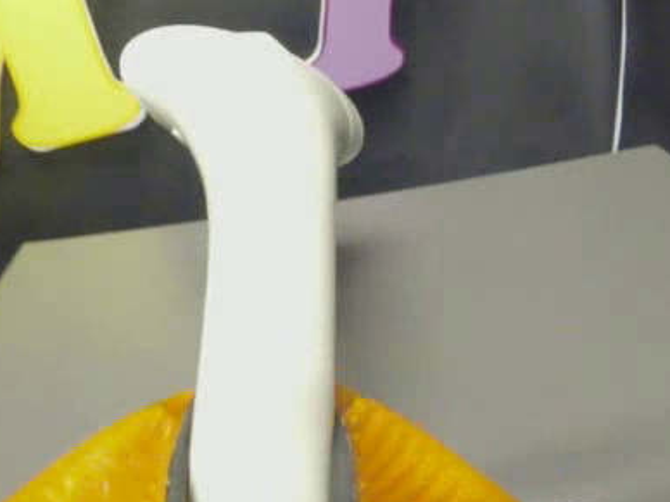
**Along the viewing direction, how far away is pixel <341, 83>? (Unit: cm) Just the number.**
59.8

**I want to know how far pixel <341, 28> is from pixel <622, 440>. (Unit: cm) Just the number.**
52.5

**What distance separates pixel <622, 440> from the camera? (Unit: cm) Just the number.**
20.4

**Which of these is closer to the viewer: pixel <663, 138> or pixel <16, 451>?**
pixel <16, 451>

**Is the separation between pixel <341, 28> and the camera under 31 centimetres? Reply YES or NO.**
NO

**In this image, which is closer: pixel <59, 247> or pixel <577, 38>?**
pixel <59, 247>

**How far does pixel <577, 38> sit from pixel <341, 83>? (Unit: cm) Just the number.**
30.2

